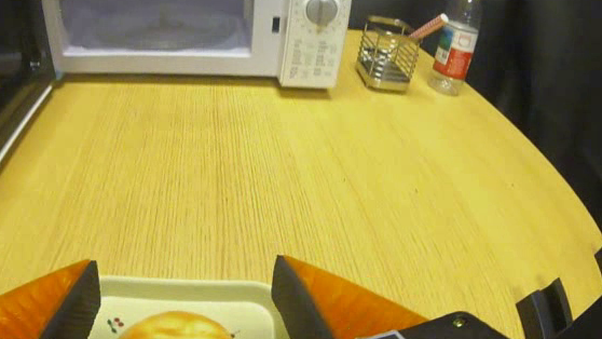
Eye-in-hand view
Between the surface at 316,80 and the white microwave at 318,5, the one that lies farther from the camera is the surface at 316,80.
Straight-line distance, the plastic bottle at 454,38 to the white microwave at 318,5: 25.2 cm.
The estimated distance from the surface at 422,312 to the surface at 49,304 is 24.7 cm.
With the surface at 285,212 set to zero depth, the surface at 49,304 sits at -20.8 cm.
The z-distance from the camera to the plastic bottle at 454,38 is 48.0 cm.
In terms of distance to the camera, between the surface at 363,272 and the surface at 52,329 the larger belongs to the surface at 363,272.
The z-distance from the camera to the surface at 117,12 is 36.5 cm.
